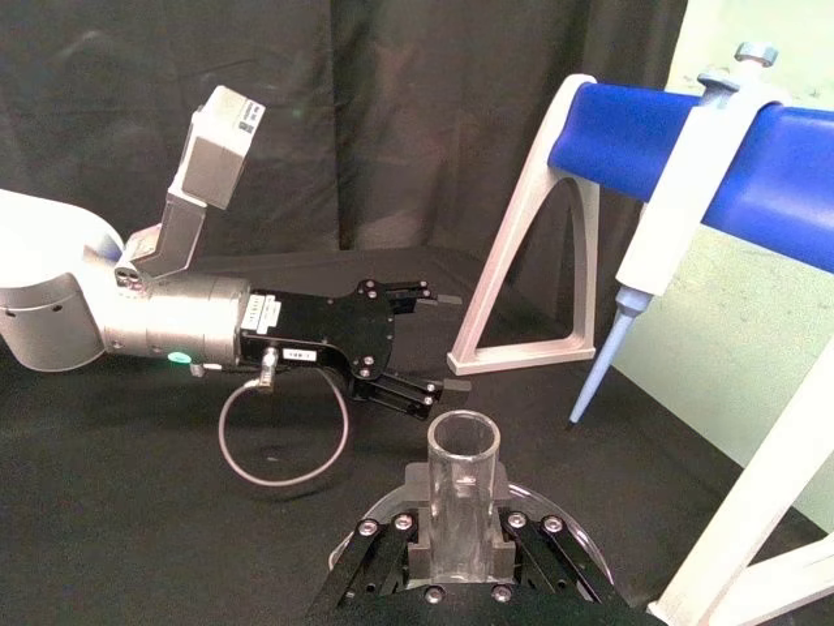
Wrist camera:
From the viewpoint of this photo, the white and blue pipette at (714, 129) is 267 mm away.
